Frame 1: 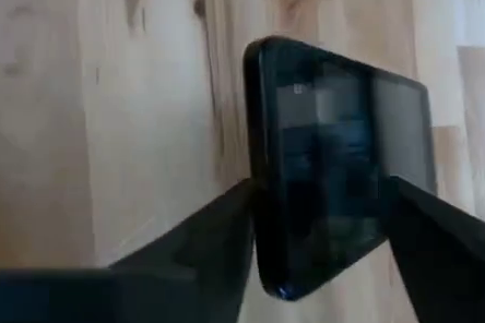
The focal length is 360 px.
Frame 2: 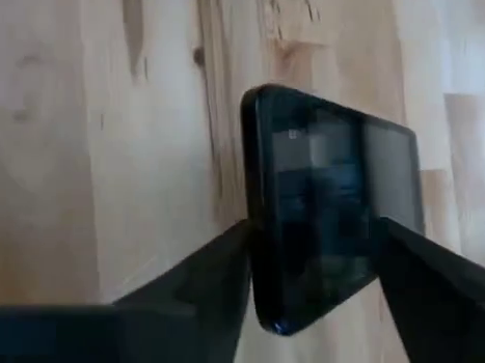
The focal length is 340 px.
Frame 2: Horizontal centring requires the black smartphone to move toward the left.
